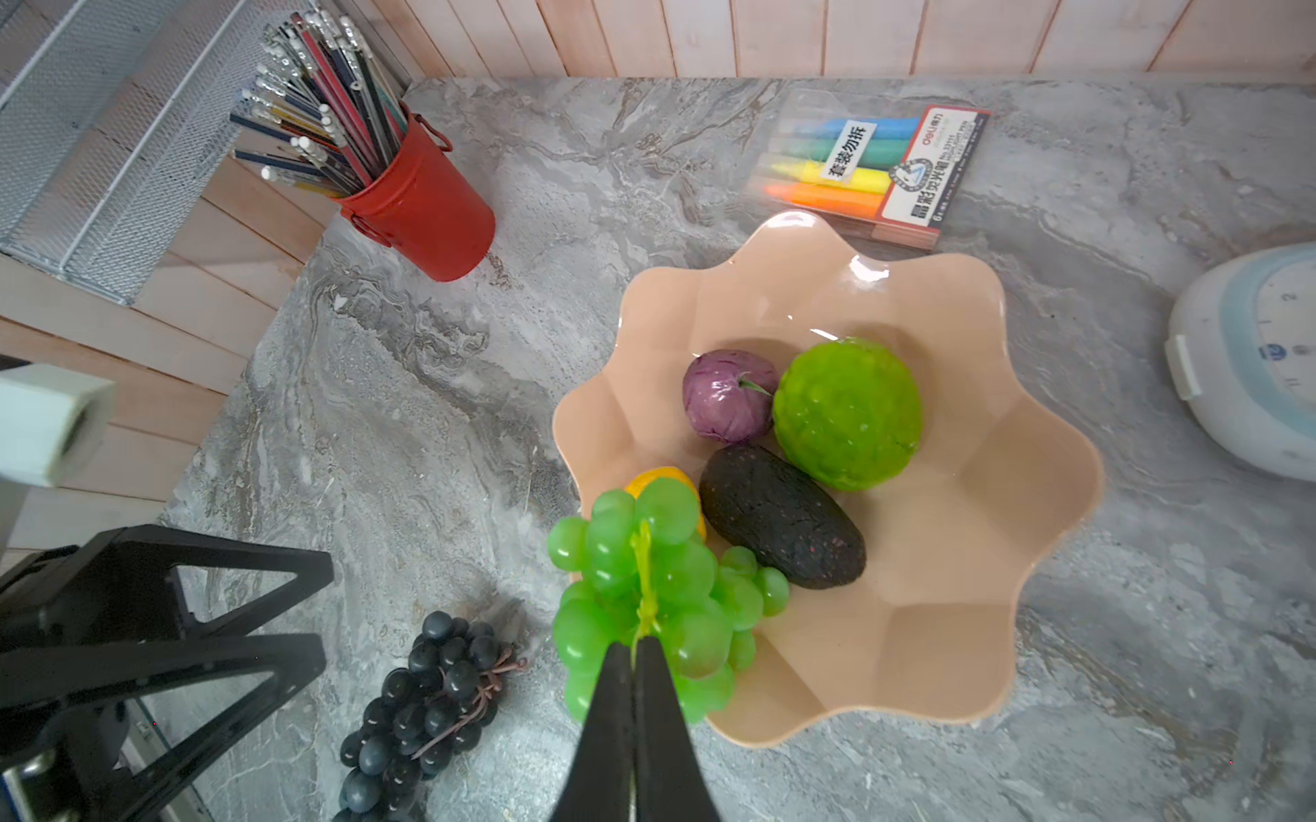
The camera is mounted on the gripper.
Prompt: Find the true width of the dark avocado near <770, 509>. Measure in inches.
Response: 1.8 inches

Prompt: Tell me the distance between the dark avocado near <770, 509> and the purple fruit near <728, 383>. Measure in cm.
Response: 6.7 centimetres

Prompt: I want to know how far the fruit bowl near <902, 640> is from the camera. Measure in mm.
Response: 210 millimetres

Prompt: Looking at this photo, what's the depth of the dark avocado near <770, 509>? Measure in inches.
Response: 9.2 inches

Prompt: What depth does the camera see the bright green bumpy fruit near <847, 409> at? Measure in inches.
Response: 8.6 inches

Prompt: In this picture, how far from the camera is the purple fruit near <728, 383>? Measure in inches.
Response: 10.1 inches

